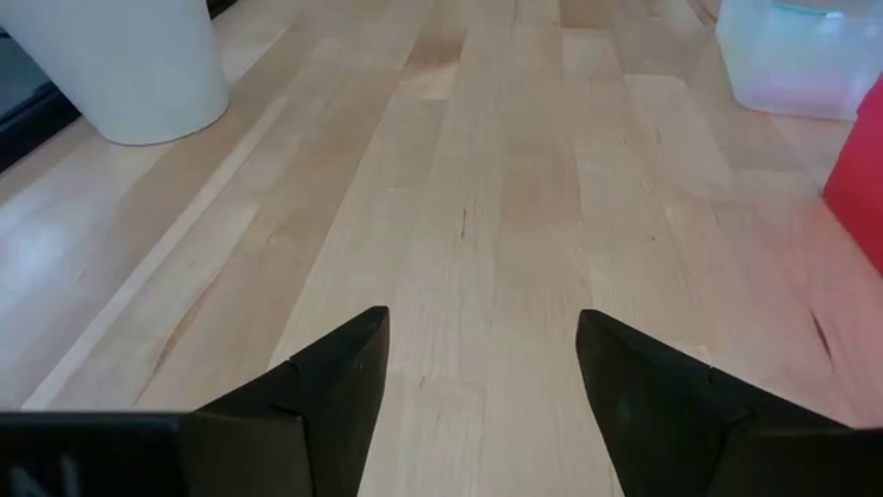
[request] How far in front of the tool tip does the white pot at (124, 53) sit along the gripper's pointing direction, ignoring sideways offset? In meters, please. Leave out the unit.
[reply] 0.200
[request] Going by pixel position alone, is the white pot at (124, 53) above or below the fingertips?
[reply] above
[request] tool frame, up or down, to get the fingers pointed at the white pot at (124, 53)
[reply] up
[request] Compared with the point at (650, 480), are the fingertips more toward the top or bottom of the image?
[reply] top
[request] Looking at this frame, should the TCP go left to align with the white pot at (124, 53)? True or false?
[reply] true
